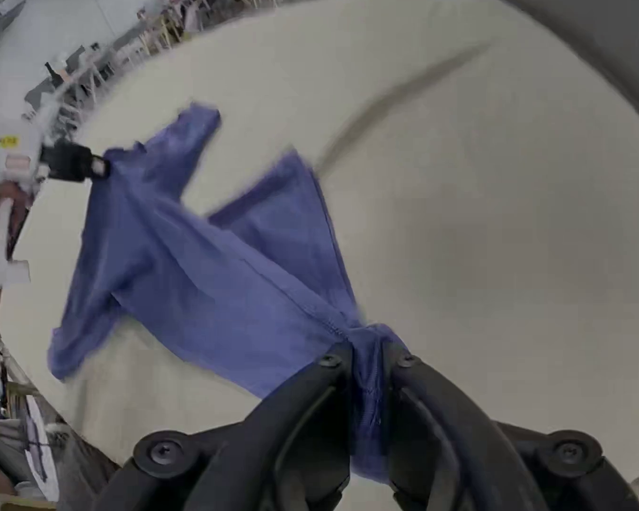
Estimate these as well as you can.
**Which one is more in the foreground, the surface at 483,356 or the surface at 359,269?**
the surface at 483,356

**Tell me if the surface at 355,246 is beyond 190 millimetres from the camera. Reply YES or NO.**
YES

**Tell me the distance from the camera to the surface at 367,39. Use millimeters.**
457 millimetres

